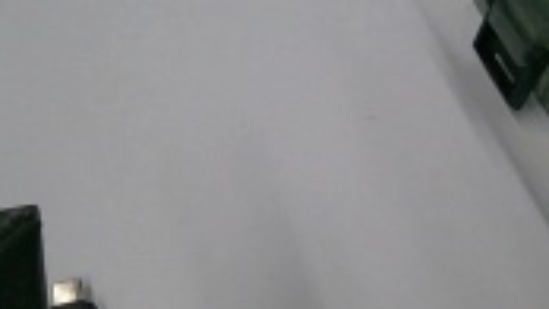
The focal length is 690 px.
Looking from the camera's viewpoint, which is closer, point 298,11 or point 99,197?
point 99,197

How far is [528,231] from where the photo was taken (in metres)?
0.189

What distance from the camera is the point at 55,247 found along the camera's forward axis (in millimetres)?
200

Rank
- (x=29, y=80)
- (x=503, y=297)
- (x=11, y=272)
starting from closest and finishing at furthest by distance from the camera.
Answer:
(x=11, y=272), (x=503, y=297), (x=29, y=80)

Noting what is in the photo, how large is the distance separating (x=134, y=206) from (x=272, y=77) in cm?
6.2

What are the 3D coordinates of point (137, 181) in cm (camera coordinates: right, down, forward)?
(-4.1, 0.8, 20.9)

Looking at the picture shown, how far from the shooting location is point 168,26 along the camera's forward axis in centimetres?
24.2

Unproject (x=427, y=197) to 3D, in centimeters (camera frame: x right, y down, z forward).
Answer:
(4.5, 1.3, 19.8)

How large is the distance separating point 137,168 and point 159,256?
0.102ft

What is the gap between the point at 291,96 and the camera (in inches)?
8.72

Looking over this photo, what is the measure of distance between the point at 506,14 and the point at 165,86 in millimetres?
109

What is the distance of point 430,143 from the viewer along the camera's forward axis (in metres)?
0.207

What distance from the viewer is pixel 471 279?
18.3 centimetres

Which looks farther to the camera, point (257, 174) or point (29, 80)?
point (29, 80)

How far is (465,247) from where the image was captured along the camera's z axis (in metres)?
0.188

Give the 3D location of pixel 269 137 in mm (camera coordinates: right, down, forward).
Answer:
(-1, -5, 214)

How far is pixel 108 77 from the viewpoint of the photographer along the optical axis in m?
0.232

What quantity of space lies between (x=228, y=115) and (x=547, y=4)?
10.0 cm

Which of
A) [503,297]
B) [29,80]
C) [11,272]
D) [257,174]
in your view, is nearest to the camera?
[11,272]

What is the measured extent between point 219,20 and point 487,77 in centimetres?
9.3

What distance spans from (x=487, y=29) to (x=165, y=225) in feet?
0.371

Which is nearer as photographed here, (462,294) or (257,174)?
(462,294)

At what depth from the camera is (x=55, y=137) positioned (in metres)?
0.221
